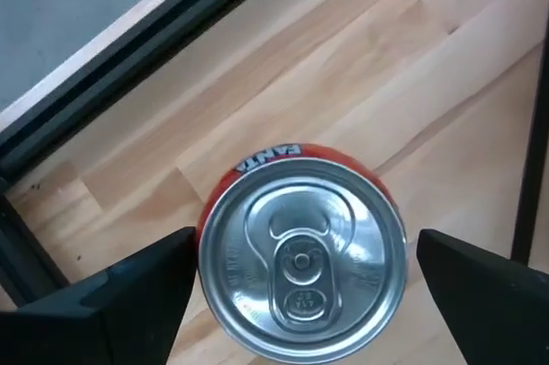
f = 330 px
Am I, at my fingertips, closer than 1 centimeter to the red can near (301, 265)?
No.

